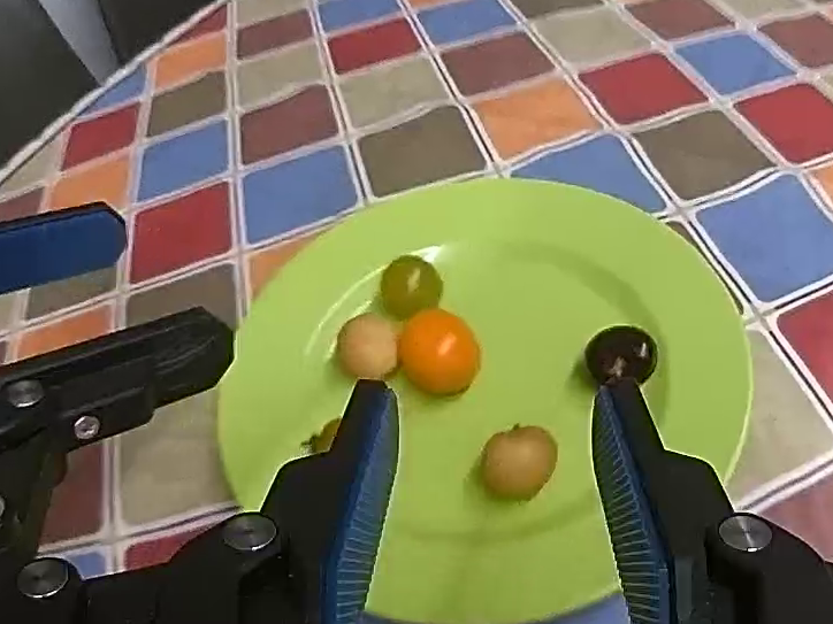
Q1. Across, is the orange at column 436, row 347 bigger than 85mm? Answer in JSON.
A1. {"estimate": false}

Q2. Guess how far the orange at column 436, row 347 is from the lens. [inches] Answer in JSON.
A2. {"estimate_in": 11.0}

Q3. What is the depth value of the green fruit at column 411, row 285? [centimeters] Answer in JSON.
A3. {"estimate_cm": 31.1}

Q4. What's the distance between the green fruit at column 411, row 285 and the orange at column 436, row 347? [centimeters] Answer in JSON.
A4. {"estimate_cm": 4.0}

